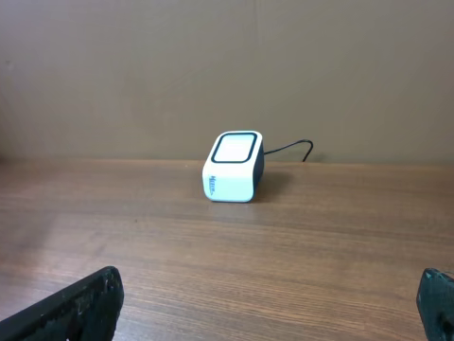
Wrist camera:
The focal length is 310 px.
Operator: What's the approach-axis offset to the white barcode scanner at pixel 234,166 from the fingertips, in mm? Roughly is fine. Say it as you would aloud.
Robot: Three hundred ninety-four millimetres
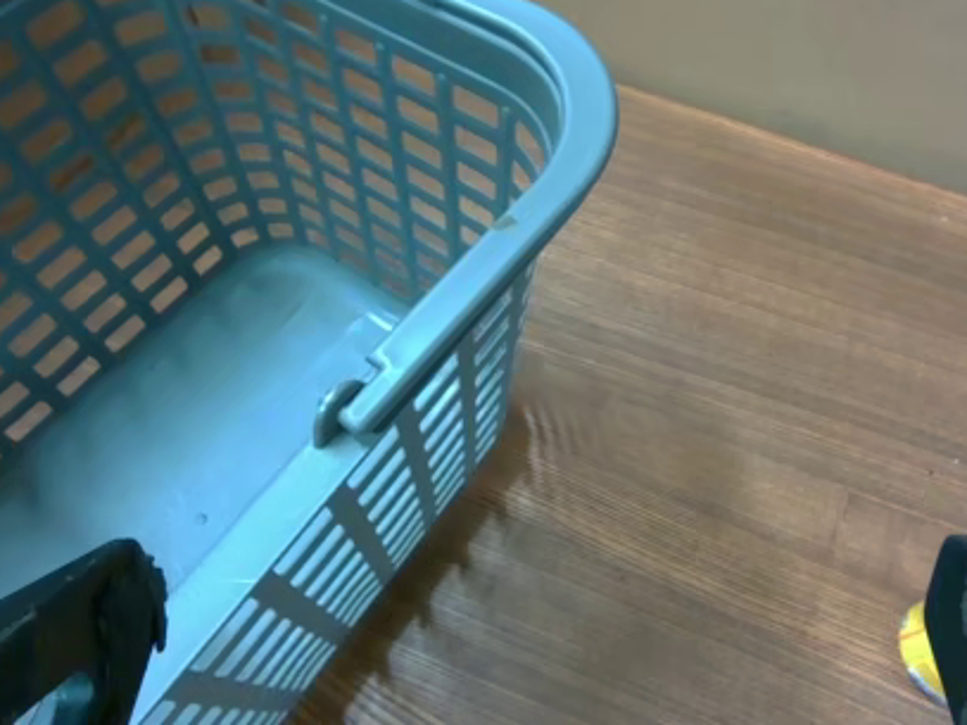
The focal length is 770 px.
Operator: What's the approach-axis offset to the basket at pixel 198,150 from the fingertips, in mm? Roughly is fine. Say it as you would aloud.
Robot: Three hundred eighty-two millimetres
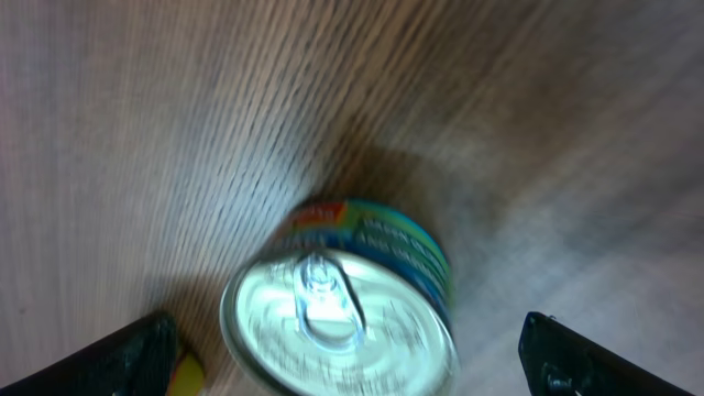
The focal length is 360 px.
Operator: What's the approach-axis offset to the tuna can at pixel 336,315 from the fingertips, in mm? Roughly is fine. Say it as you would aloud.
Robot: Nine millimetres
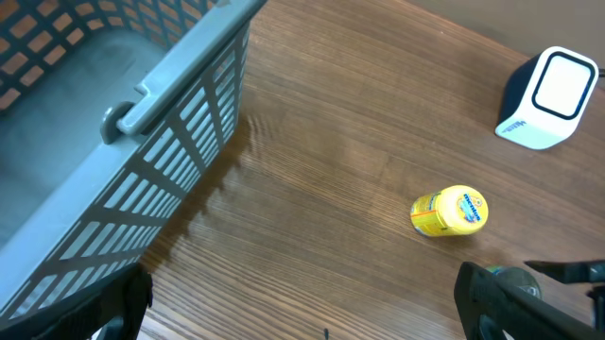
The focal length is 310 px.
Operator: What's the approach-axis offset to the basket at pixel 120,86 from the fingertips, in mm? Roughly is fine. Say it as you would aloud.
Robot: Three hundred thirty-five millimetres
